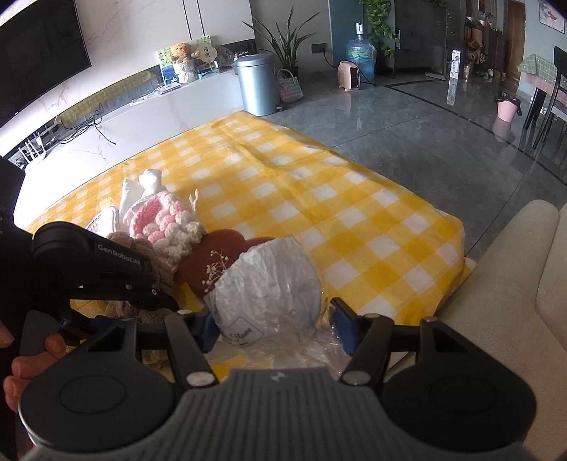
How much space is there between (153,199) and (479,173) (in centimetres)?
137.4

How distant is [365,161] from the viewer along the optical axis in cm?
112.9

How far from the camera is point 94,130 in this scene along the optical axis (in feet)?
4.021

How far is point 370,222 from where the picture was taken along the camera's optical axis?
30.6 centimetres

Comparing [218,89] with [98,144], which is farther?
[218,89]

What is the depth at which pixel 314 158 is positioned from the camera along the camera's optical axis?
0.414 meters

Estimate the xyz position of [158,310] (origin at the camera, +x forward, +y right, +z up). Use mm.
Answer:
(205, -103, -60)

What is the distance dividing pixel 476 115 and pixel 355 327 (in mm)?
2313

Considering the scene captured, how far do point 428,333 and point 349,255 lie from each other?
0.203 metres

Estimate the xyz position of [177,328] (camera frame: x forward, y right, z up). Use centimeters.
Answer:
(8.1, -3.4, -2.9)

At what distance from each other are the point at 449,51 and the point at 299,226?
3740 mm

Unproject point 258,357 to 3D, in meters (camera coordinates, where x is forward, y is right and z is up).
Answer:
(0.108, -0.009, -0.052)

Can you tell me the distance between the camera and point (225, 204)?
360mm

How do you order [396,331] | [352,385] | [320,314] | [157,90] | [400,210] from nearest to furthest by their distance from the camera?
[352,385] < [396,331] < [320,314] < [400,210] < [157,90]

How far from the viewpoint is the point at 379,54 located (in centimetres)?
202.7

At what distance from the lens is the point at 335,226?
30.7 cm

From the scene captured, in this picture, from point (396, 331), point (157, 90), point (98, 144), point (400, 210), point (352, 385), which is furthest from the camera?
point (157, 90)

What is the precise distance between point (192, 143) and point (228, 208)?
25.1cm

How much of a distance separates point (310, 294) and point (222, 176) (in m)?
0.342

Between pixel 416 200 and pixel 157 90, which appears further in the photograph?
pixel 157 90

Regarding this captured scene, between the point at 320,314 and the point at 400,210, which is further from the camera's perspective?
the point at 400,210

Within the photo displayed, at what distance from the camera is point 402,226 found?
0.297 meters

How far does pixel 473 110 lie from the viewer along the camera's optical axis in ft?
5.203
